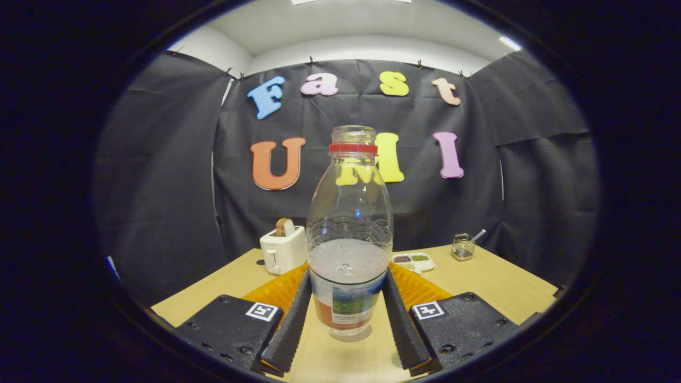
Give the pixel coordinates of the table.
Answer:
(495, 287)

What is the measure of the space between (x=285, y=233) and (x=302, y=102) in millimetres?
816

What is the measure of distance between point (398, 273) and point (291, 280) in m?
0.08

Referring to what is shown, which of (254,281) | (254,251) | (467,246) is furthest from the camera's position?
(254,251)

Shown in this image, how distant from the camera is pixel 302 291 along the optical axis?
0.309 feet

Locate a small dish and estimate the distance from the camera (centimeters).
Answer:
(413, 260), 60.0 centimeters

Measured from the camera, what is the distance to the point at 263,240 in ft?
1.66

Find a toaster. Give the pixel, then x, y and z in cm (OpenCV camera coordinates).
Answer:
(283,250), at (-20.5, 21.3, 51.1)

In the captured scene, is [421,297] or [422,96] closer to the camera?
[421,297]

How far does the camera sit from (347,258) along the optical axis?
0.09 meters

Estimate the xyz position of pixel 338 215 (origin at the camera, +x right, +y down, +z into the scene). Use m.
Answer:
(-0.004, 0.014, 0.096)

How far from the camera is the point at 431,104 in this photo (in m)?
0.81

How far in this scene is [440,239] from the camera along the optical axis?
808mm

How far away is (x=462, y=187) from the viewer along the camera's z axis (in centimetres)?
79.9

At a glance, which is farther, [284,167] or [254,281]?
[284,167]

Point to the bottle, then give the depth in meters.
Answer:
(349,234), 0.095 meters

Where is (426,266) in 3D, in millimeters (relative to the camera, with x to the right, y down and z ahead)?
(301, 311, 531)

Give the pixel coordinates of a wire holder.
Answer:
[463,247]

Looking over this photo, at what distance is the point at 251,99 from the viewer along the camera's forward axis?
2.731 feet

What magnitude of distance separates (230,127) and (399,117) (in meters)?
1.00

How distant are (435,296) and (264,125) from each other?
1.06 metres

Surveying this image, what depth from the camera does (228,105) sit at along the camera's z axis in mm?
785
